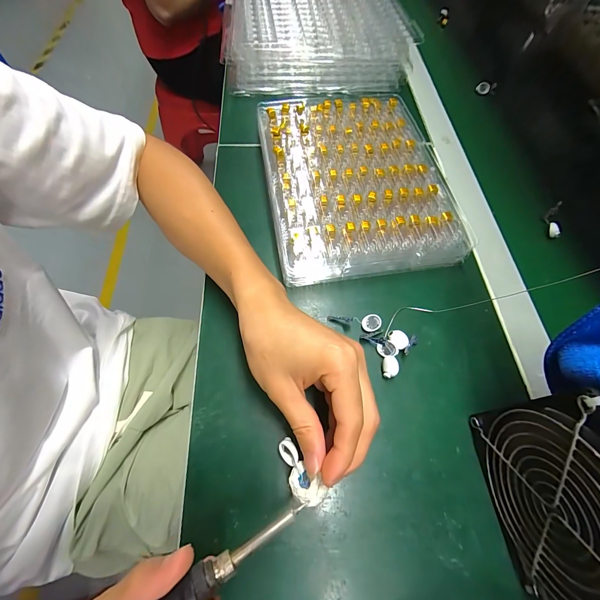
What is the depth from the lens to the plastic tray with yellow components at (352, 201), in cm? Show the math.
Opposite edges: (277, 251), (466, 225)
True span across the line of sight ≈ 22.7 cm
Span in the image = sqrt((466 - 277)^2 + (251 - 225)^2) = 191 px
Focal length ≈ 300 px
Distance from the camera = focal length * true span / span in the image = 300 * 22.7 / 191 = 35.7 cm
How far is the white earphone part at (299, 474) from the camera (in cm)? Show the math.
Opposite edges: (278, 445), (321, 502)
True span across the line of sight ≈ 5.2 cm
Span in the image = sqrt((321 - 278)^2 + (502 - 445)^2) = 71 px
Distance from the camera = focal length * true span / span in the image = 300 * 5.2 / 71 = 22.0 cm
